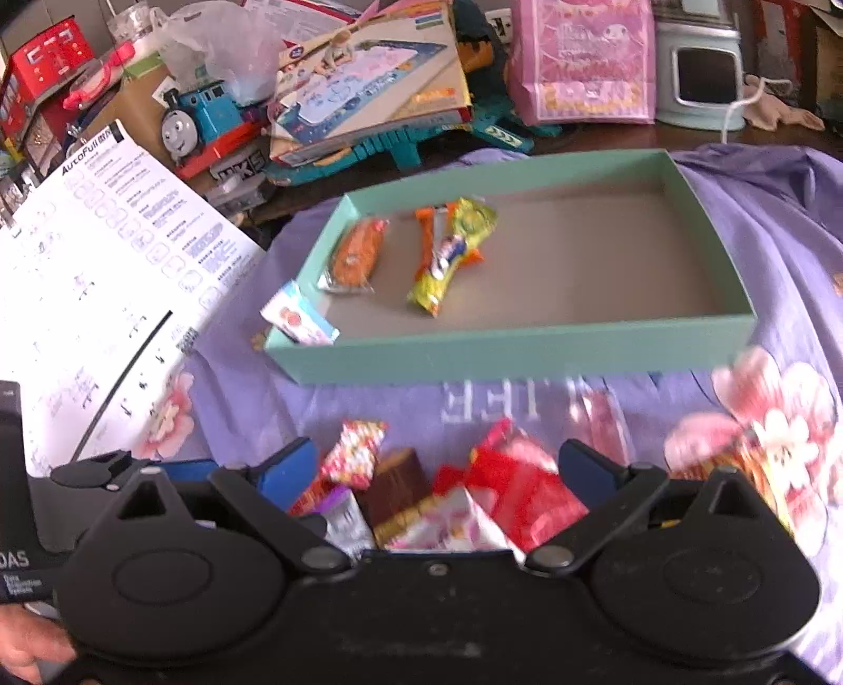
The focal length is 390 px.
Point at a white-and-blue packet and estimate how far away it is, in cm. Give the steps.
Position in the image: (300, 319)
Edge pixels: (285, 335), (315, 309)
Apparent size = sqrt((315 - 285)**2 + (335 - 309)**2) = 40 px
Physical size ~ 3.6 cm
Distance from the camera = focal length * physical size / apparent size = 390 * 3.6 / 40 = 35.1 cm
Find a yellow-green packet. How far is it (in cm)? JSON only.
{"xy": [452, 253], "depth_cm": 33.3}
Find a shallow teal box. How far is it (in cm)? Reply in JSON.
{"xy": [527, 347], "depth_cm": 25.4}
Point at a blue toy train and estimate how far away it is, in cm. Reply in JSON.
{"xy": [202, 119], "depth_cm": 51.9}
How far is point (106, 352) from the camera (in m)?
0.426
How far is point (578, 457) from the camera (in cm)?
10.9
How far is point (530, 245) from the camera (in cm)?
37.0
